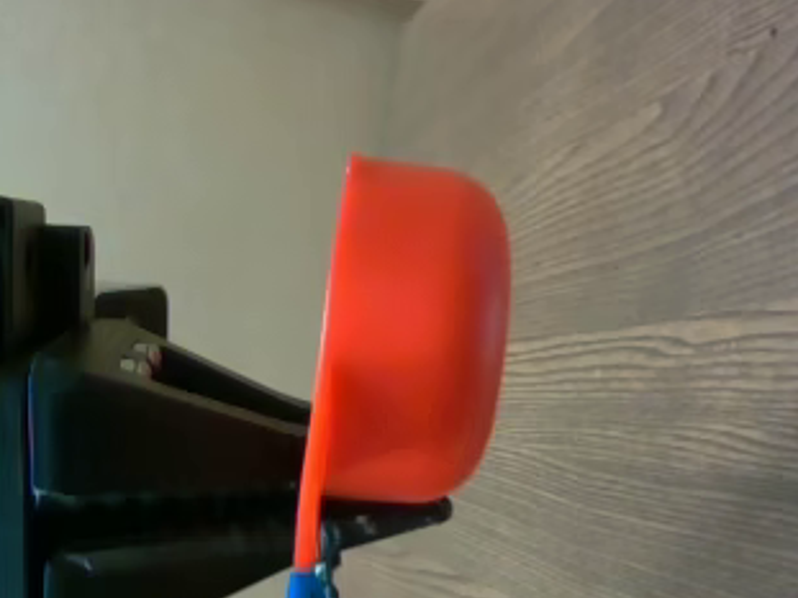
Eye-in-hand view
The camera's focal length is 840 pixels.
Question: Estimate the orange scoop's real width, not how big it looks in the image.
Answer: 1.1 inches

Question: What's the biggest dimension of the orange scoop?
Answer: 2.0 inches

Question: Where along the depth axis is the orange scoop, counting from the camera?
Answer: 4.7 inches

